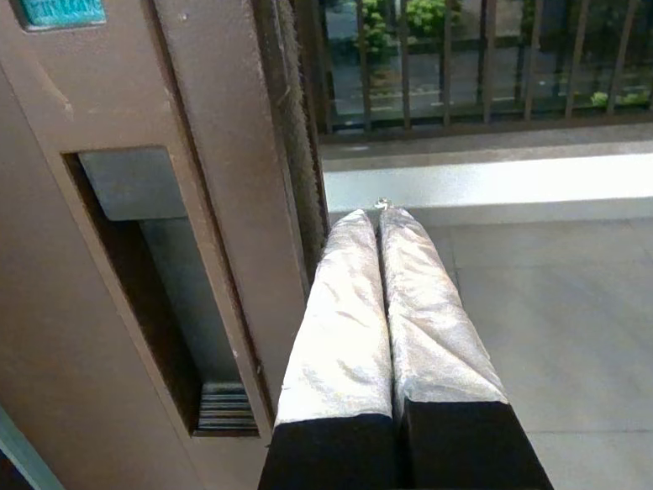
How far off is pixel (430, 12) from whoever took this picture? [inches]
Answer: 65.2 inches or so.
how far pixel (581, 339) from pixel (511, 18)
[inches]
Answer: Close to 37.8 inches.
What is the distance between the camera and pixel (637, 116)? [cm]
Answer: Close to 174.3 centimeters.
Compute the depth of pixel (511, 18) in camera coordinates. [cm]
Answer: Maybe 164.3 centimeters.
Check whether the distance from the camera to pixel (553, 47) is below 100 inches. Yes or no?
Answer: yes
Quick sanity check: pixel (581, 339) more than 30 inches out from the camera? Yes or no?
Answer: yes
